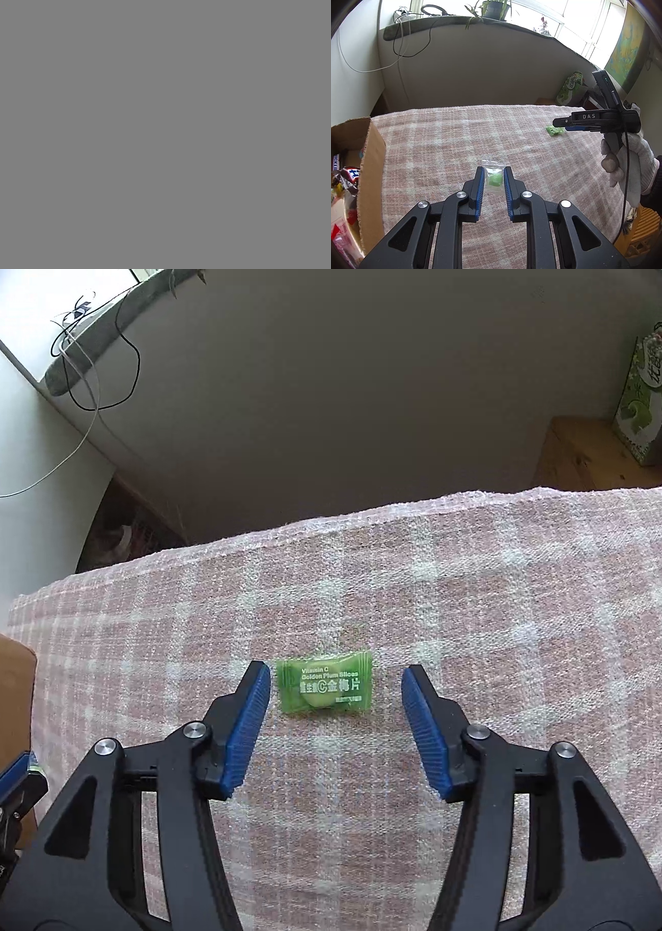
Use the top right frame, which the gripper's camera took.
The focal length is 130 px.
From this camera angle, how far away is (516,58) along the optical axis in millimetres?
555

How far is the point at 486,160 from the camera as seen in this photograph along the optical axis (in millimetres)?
191

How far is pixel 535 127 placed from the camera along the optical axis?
10.38 inches

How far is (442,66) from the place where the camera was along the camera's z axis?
1.571 ft

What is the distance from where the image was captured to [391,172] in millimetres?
138

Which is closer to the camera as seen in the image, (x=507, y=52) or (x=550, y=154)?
(x=550, y=154)

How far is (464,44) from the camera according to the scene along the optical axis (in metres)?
0.432

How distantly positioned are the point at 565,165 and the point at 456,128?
218 mm

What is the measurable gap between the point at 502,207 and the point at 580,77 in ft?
3.035

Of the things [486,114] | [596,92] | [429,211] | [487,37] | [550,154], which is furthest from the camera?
[596,92]

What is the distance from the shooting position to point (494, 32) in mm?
423

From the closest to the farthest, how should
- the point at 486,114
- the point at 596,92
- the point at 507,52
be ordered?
1. the point at 486,114
2. the point at 507,52
3. the point at 596,92

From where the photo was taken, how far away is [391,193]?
120 millimetres

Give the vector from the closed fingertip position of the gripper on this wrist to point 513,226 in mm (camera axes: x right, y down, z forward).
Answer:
(25, 81, 5)

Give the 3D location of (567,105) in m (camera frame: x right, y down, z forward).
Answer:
(0.532, -0.230, 0.799)

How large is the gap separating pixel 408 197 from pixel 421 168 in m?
0.048

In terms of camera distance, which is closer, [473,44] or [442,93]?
[473,44]

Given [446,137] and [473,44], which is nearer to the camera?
[446,137]

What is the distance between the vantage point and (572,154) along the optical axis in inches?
9.41

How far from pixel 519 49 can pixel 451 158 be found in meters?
0.610

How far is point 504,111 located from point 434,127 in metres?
0.148

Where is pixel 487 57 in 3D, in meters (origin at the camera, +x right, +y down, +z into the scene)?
(-0.034, -0.375, 0.516)

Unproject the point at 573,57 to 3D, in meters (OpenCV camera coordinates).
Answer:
(0.530, -0.533, 0.598)

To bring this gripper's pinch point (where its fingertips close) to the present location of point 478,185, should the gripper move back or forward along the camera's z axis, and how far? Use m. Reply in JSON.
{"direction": "back", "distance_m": 0.042}

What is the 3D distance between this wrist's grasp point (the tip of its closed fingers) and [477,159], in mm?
63

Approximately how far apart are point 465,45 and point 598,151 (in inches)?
24.85

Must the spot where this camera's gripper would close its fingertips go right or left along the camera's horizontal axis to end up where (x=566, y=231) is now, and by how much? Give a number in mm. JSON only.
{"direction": "right", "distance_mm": 38}
